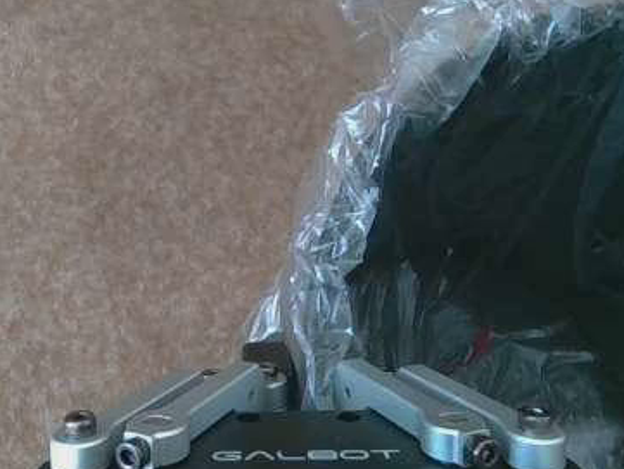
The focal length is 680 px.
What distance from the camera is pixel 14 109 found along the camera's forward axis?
0.436 metres

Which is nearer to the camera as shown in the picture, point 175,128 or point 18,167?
point 18,167

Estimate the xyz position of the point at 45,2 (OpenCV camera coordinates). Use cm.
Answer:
(-19.4, -16.9, 47.2)

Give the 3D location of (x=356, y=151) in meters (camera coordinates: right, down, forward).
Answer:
(0.012, -0.023, 0.191)

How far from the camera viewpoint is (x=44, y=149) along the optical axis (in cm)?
43.2

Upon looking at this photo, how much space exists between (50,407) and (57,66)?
0.231 metres

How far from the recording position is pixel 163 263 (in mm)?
428

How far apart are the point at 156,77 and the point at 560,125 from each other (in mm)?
326

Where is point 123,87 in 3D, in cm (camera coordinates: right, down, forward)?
(-13.3, -10.4, 46.6)

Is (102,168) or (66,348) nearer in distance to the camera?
(66,348)

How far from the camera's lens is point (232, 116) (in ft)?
1.579

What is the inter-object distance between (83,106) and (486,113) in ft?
1.061

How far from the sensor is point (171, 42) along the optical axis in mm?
490

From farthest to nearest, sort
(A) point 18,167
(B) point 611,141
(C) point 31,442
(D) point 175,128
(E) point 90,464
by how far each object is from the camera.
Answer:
1. (D) point 175,128
2. (A) point 18,167
3. (C) point 31,442
4. (B) point 611,141
5. (E) point 90,464

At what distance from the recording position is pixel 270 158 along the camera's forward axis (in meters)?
0.477

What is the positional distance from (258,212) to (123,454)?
33.2cm

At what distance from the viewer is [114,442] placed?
135mm

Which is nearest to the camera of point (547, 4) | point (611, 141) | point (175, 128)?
point (547, 4)

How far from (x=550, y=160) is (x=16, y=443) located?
30.8cm

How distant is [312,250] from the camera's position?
19.0 centimetres

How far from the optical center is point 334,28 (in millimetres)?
541

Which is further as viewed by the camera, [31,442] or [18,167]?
[18,167]

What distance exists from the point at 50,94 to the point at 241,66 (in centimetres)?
13.9
